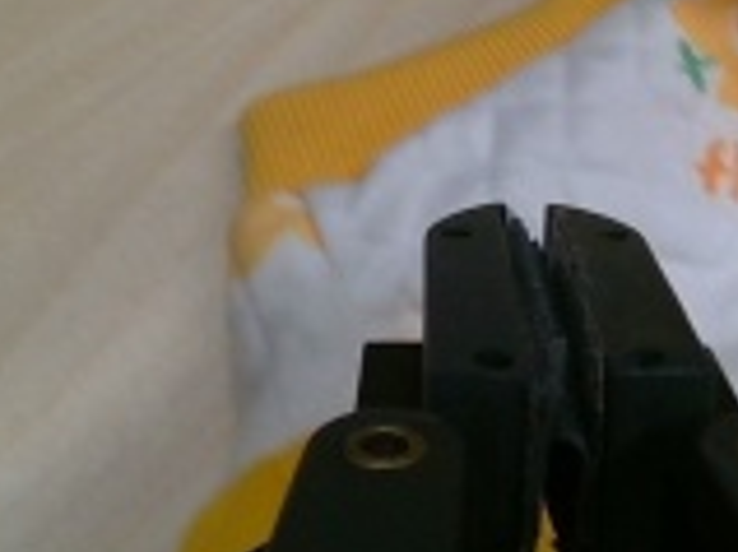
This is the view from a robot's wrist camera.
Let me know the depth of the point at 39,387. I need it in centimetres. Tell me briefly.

The estimated depth of the point at 39,387 from the camera is 15.5 cm.

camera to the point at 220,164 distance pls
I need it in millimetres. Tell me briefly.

The point at 220,164 sits 171 mm from the camera.

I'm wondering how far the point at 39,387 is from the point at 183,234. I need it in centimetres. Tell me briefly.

The point at 39,387 lies at a distance from the point at 183,234 of about 3.2 cm.

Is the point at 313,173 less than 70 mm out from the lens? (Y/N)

N

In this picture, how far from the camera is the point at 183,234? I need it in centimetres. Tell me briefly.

From the lens, the point at 183,234 is about 16.6 cm away.

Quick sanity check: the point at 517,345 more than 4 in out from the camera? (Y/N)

N

